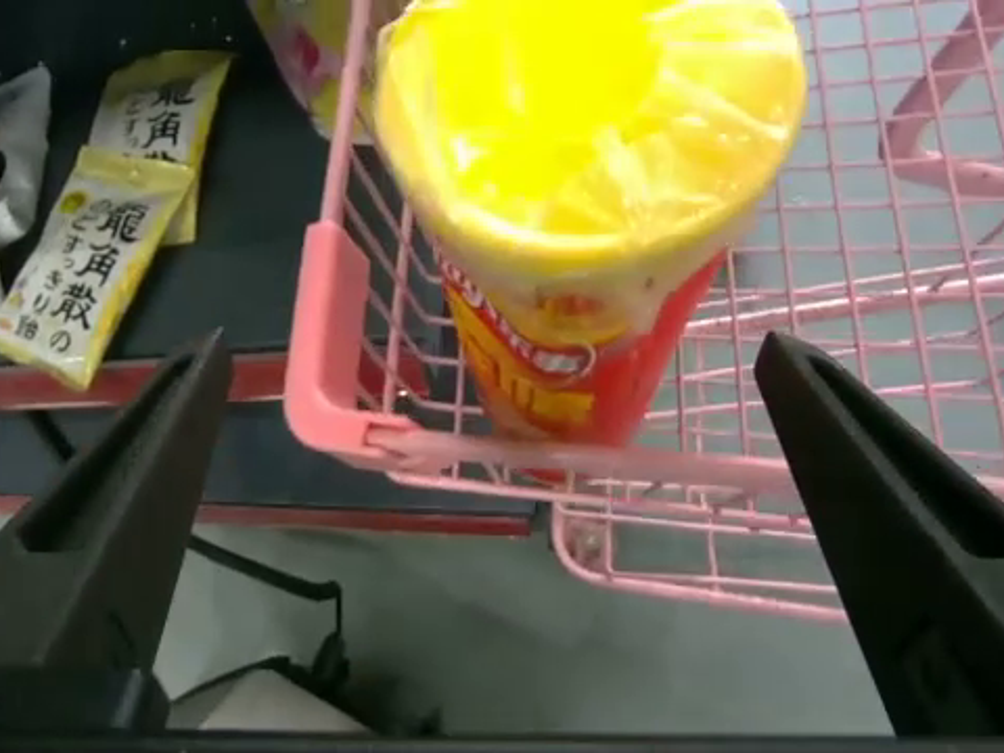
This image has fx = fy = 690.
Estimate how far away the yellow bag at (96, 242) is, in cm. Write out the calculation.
Actual size: about 18.5 cm
Edges: (35, 364), (139, 159)
Apparent size = sqrt((139 - 35)^2 + (364 - 159)^2) = 230 px
Distance = focal length * actual size / apparent size = 690 * 18.5 / 230 = 55.5 cm
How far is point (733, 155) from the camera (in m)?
0.100
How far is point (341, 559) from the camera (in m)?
0.974
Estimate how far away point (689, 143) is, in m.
0.100
